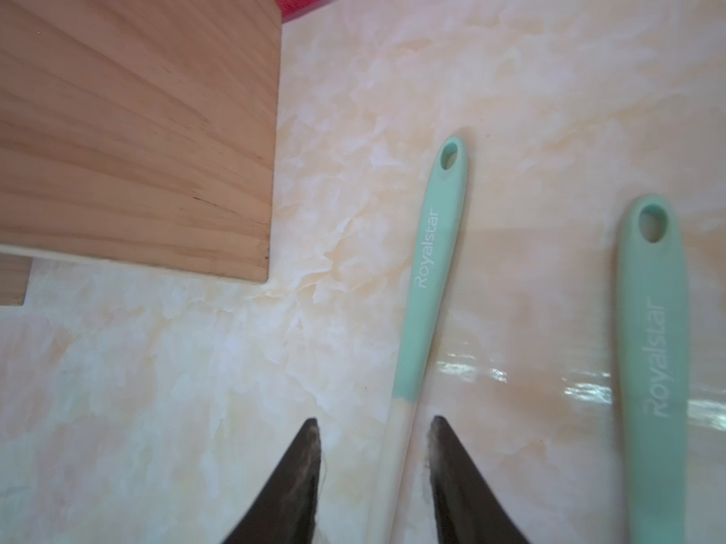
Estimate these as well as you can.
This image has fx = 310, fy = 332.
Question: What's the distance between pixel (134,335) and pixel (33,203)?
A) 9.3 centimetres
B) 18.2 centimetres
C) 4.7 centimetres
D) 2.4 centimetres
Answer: B

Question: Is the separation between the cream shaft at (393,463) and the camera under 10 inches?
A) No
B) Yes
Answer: B

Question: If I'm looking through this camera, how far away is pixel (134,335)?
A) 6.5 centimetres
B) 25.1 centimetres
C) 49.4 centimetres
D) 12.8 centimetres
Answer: B

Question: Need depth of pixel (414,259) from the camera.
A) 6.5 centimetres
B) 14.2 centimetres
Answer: B

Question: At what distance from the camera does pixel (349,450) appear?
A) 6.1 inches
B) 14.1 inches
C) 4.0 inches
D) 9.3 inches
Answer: A

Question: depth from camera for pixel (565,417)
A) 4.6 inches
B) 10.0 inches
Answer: A

